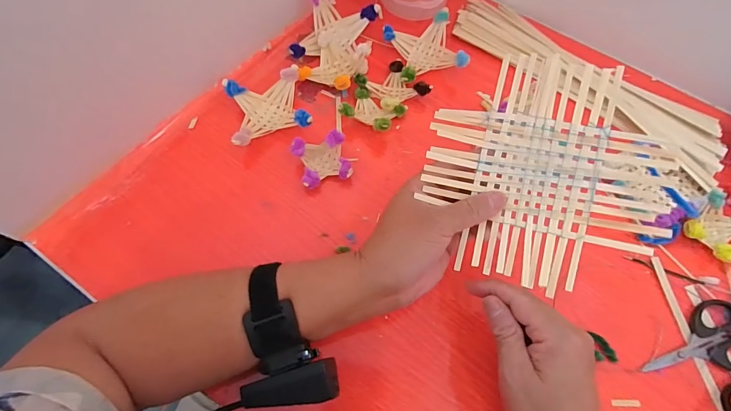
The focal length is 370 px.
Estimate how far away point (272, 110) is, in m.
0.394
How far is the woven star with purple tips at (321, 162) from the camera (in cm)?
39.1
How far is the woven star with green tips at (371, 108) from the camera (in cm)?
42.0
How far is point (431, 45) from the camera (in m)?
0.437
